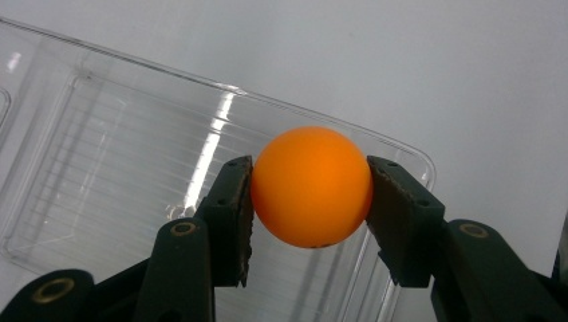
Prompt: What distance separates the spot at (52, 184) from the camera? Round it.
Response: 23 centimeters

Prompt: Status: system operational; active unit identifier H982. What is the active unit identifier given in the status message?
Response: The active unit identifier is H982.

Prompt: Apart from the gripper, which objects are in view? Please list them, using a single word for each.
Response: Ball, tray.

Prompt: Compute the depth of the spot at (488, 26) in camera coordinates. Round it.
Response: 21 centimeters

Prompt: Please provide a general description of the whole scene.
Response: Two dark gripper fingers hold an orange ball between their tips. Beneath it is a clear plastic tray with a ridged base, resting on a plain, pale grey surface.

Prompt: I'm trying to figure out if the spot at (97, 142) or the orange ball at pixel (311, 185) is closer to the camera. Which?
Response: The orange ball at pixel (311, 185)

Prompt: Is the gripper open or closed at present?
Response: Closed around an object.

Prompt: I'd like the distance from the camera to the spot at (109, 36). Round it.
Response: 24 centimeters

